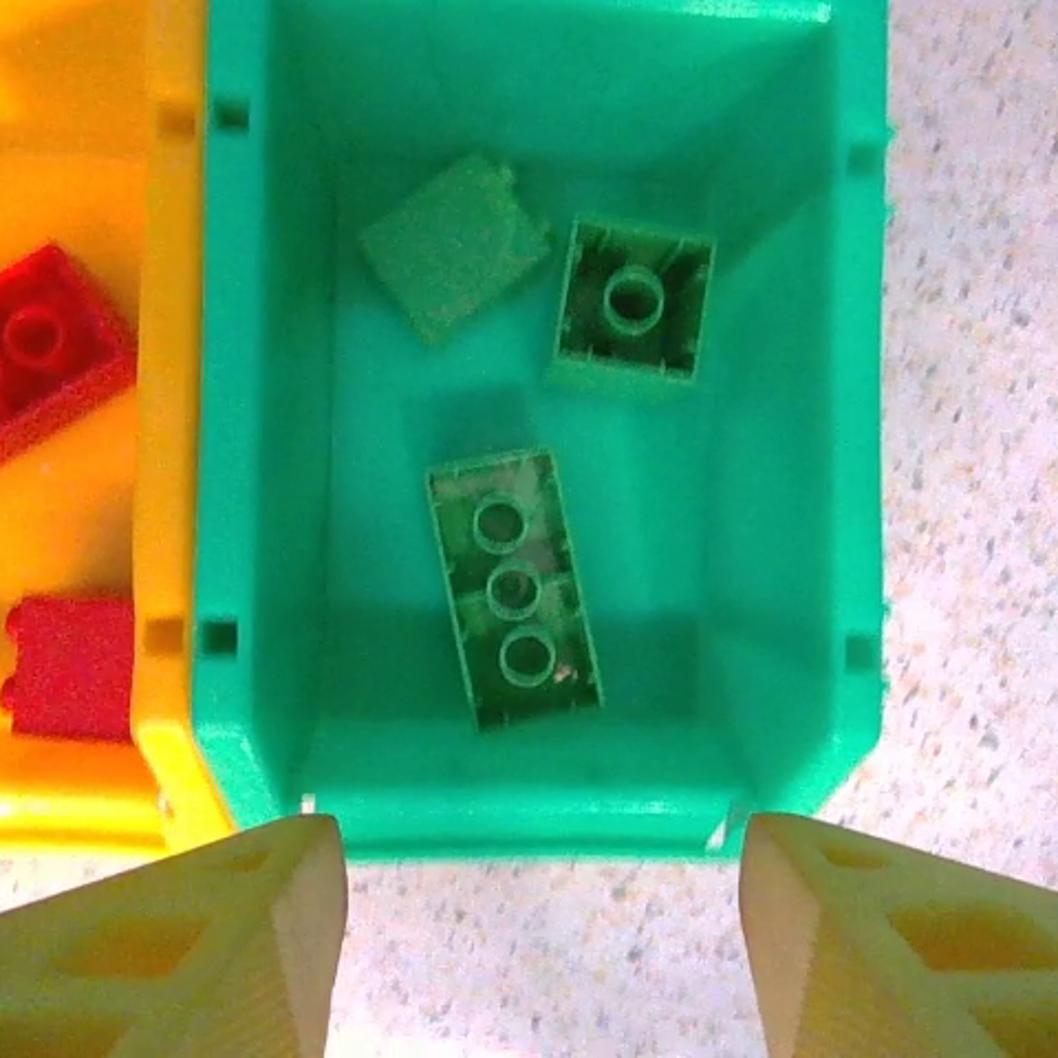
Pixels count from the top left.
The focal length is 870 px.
**in this photo, which way does the long brick at x=512, y=583 have to slide to end up at the yellow-orange bin at x=155, y=333: right or left?
1) right
2) left**
2

**Seen from the wrist camera, is moving the squarish brick at x=635, y=300 toward the smaller red block at x=69, y=660 a move to the right or to the left?
1) left
2) right**
1

**Is the squarish brick at x=635, y=300 located up or down from the long brick at x=512, y=583, as seen in the picture?
1) up
2) down**
1

